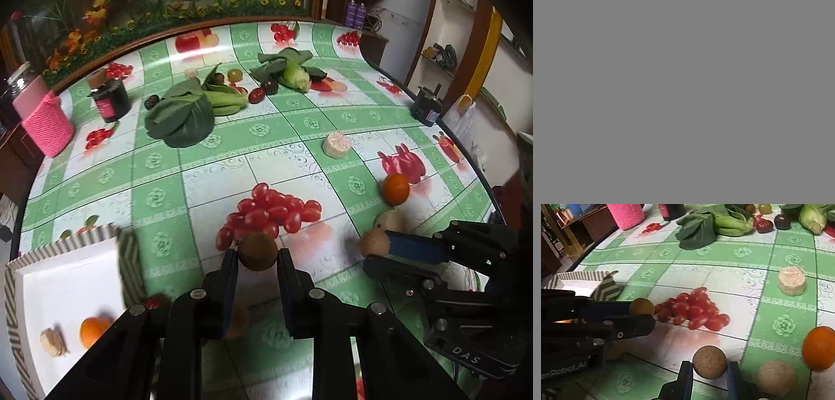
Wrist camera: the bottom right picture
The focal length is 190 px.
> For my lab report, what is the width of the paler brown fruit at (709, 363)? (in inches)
That'd be about 0.9 in.
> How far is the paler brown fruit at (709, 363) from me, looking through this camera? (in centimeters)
Roughly 11.7 cm from the viewpoint.
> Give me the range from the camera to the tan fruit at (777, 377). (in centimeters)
Estimated at 11.9 cm.
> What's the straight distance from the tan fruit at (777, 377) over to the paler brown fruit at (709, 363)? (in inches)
They're about 1.8 in apart.
